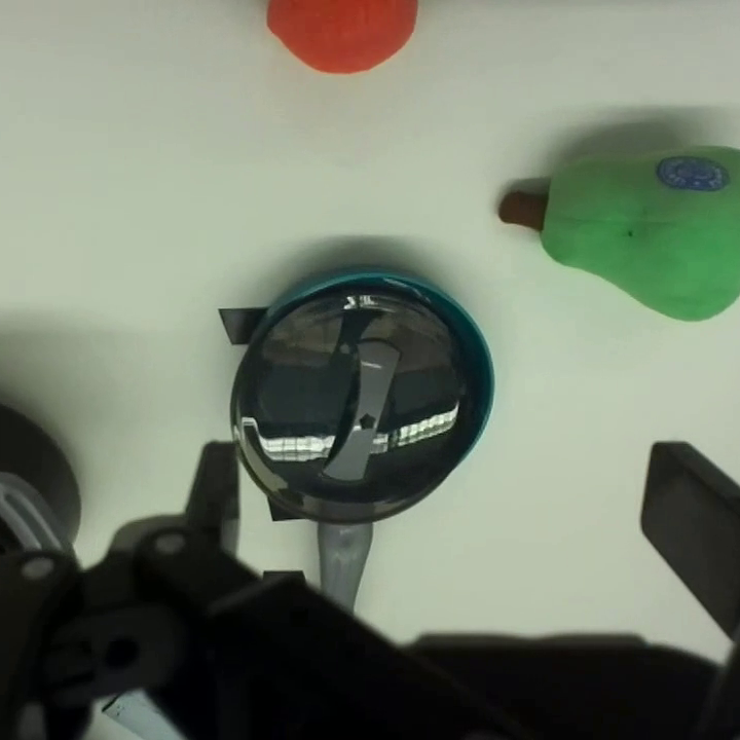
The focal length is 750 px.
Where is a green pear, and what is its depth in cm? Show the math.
Pixel: (660, 243)
Edge pixels: (633, 153), (633, 298)
Size in pixels = 298 - 153 = 145 px
Actual size ≈ 5.7 cm
Distance = focal length · actual size / size in pixels = 750 · 5.7 / 145 = 29.5 cm
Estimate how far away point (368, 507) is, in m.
0.353
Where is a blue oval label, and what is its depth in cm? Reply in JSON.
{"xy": [693, 173], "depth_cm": 28.1}
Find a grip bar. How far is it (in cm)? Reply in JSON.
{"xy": [363, 414], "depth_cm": 33.6}
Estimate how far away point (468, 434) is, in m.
0.347
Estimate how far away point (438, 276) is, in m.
0.345
